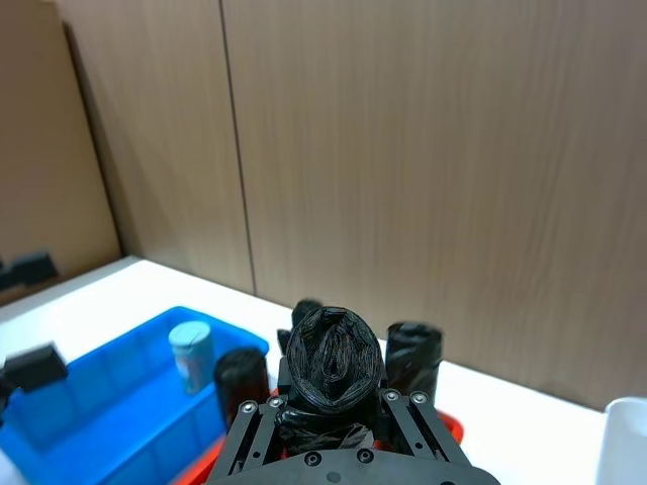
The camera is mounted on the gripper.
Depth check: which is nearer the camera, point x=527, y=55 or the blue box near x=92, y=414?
Point x=527, y=55
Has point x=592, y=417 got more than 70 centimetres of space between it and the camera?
Nope
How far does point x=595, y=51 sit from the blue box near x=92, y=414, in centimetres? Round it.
About 64 centimetres
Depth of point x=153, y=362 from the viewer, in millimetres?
About 527 millimetres
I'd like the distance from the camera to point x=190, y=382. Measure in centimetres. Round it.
About 48 centimetres
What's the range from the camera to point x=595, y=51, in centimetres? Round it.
About 34 centimetres
